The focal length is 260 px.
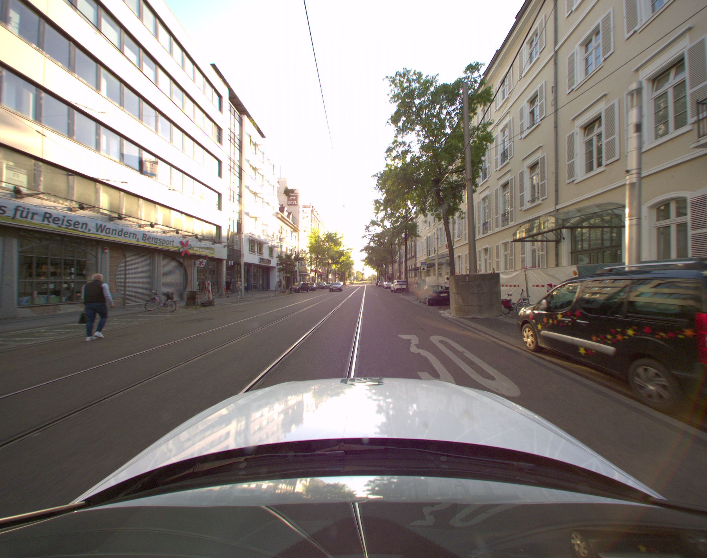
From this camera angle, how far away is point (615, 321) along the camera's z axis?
12.4 ft

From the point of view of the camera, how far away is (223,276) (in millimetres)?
25563

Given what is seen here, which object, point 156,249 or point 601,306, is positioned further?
point 156,249

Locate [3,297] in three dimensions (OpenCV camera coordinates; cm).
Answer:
(-1389, 79, 1035)

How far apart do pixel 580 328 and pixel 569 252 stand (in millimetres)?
9815

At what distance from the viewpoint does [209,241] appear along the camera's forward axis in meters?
23.1

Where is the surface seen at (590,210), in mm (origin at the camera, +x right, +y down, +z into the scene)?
(9534, -2715, 10845)

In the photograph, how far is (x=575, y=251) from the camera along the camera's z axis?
38.8 feet

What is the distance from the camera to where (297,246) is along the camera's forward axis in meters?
53.5

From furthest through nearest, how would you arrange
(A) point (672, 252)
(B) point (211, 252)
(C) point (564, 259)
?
(B) point (211, 252)
(C) point (564, 259)
(A) point (672, 252)

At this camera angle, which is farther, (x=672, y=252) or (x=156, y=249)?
(x=156, y=249)

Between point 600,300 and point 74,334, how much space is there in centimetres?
1317

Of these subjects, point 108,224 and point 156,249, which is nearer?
point 108,224

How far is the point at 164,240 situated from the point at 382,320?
1664 cm

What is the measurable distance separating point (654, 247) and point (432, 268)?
92.9 ft

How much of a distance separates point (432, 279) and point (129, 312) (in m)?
29.0

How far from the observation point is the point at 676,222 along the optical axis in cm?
799

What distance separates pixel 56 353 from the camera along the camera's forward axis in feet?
18.7

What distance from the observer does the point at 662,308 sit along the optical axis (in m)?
3.21

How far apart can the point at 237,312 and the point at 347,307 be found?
572 centimetres

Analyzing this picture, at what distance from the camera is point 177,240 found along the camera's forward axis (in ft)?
62.5

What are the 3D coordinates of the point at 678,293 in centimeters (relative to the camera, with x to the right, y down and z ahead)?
(369, 19, 305)

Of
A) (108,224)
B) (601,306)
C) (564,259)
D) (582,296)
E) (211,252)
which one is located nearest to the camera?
(601,306)
